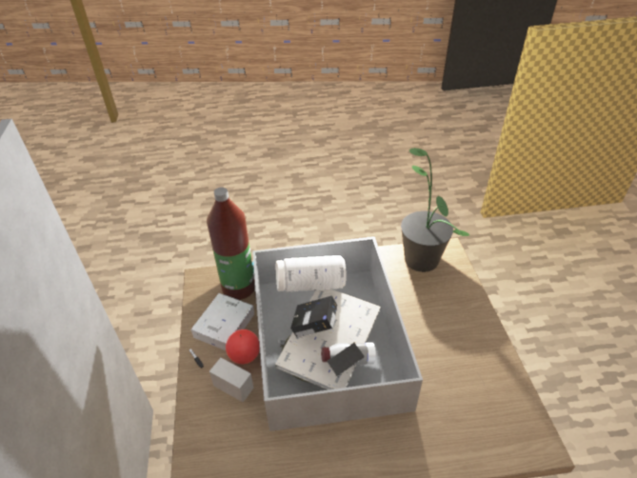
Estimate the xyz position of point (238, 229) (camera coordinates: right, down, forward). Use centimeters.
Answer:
(-17.8, -2.2, 111.8)

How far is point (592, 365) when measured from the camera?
6.370 feet

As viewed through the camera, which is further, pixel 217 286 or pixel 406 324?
pixel 217 286

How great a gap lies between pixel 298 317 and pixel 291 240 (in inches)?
55.11

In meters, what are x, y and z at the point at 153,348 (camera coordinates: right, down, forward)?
(-0.665, 0.444, 2.018)

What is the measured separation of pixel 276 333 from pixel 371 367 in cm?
23.4

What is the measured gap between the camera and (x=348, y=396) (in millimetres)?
965

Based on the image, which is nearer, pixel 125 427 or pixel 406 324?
pixel 406 324

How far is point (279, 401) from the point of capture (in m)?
0.940

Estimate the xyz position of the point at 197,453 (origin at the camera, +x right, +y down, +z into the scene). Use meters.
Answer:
(-0.237, 0.421, 0.982)

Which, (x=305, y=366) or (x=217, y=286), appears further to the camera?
(x=217, y=286)

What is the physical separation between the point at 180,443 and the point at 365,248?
609 mm

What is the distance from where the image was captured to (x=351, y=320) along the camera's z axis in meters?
1.125

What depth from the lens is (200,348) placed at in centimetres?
116.2

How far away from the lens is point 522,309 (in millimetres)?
2137

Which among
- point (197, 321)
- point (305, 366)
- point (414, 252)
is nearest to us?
point (305, 366)

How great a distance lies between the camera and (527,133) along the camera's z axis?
2.243 meters

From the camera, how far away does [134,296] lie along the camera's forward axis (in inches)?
87.45

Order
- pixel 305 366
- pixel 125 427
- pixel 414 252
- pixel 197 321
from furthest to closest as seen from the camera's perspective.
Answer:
pixel 125 427, pixel 414 252, pixel 197 321, pixel 305 366

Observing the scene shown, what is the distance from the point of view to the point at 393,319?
1.122m

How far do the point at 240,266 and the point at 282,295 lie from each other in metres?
0.146

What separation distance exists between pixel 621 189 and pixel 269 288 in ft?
6.875

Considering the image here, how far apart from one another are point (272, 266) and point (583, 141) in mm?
1752
